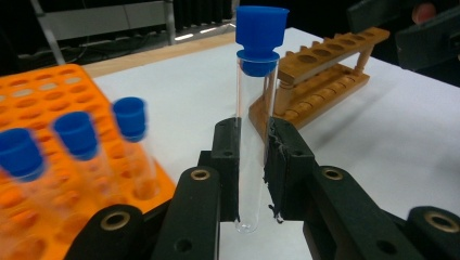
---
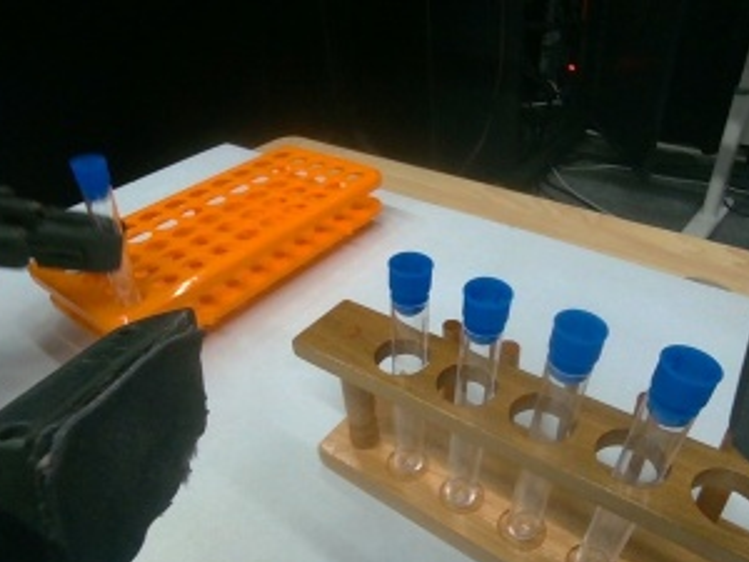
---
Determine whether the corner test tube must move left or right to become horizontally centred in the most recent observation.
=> left
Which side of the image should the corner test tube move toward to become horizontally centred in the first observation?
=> right
